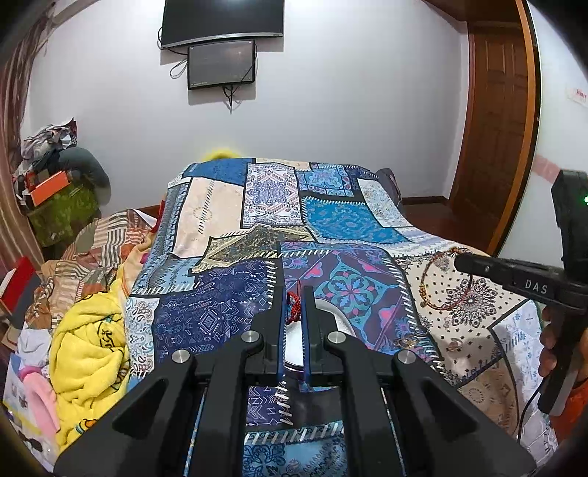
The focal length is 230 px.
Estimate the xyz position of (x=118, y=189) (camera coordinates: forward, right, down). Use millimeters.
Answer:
(1221, -1261, -337)

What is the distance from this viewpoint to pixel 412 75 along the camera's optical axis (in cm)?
124.1

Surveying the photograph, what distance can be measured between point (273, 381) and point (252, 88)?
4.792 feet

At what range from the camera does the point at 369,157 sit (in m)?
1.585

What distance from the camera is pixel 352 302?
303mm

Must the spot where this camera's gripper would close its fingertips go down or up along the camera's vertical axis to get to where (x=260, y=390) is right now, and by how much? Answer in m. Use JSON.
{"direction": "down", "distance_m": 0.130}

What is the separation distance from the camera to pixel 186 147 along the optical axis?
1.242m

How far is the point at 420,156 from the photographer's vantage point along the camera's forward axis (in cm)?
166.9

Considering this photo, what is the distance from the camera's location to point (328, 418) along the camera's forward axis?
168mm

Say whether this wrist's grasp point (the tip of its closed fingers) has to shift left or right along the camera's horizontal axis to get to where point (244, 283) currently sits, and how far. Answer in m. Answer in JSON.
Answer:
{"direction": "left", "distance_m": 0.073}

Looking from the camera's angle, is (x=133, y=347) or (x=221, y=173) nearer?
(x=133, y=347)

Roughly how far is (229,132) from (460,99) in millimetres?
2079

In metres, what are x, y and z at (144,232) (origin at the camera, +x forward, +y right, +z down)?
(0.767, -0.608, -0.017)

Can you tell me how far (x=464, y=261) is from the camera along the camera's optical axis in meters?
0.165

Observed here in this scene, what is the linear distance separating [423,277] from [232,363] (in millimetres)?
377

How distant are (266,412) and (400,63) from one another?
1.963m

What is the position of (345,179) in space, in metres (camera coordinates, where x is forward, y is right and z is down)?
(0.785, 0.182, -0.207)

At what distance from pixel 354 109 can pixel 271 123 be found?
1.921 ft

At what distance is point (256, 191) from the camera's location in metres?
0.684

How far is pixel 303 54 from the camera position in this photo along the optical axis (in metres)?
1.072

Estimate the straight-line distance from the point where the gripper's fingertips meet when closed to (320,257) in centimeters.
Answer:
24.2

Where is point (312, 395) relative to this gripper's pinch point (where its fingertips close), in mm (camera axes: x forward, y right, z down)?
(62, 18, 132)

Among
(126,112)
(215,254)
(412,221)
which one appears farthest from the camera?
(412,221)

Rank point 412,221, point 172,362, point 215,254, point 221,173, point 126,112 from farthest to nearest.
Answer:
point 412,221 > point 126,112 > point 221,173 > point 215,254 > point 172,362

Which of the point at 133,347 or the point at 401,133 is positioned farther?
the point at 401,133

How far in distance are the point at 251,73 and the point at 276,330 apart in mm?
1379

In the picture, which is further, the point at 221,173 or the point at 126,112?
the point at 126,112
